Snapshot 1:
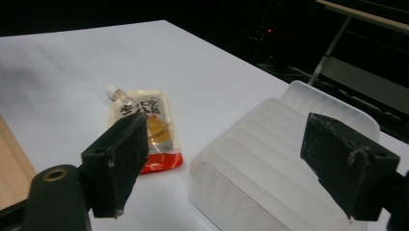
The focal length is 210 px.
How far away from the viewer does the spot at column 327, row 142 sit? 7.8 centimeters.
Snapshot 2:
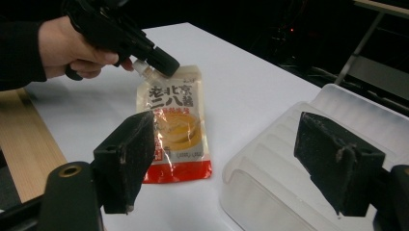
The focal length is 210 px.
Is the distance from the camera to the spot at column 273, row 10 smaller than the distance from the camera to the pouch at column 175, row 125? No.
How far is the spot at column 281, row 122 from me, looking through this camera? 27.5 centimeters.
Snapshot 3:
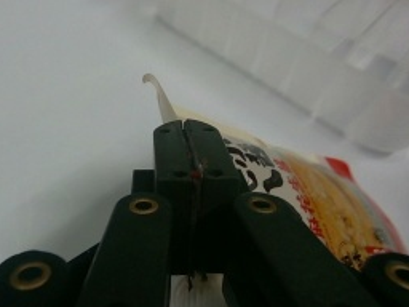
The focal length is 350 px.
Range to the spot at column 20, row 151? 18.3 centimeters.
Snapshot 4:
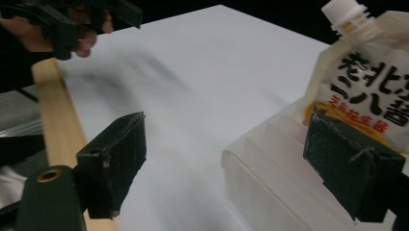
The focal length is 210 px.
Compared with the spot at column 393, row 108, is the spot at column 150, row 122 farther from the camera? Yes.
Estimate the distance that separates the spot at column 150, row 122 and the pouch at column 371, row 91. 24.7 centimeters.
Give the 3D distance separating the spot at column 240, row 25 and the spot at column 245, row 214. 48.9 centimeters.
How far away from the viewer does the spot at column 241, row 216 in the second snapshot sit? 20.4 centimeters.
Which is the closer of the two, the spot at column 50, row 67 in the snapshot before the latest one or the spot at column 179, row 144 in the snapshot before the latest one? The spot at column 179, row 144 in the snapshot before the latest one.
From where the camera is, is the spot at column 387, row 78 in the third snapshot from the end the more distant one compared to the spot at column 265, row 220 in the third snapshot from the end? Yes.
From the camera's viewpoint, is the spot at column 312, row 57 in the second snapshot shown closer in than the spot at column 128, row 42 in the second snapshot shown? No.
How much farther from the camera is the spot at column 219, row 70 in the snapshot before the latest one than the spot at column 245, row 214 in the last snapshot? 8.0 centimeters.
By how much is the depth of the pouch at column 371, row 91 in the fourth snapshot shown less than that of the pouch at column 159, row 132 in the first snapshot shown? 13.8 centimeters.
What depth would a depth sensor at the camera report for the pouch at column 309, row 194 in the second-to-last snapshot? 14.3 centimeters.
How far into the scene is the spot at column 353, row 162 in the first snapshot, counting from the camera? 6.5 centimeters.
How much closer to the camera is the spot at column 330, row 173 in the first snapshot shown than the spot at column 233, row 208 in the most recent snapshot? 12.8 centimeters.
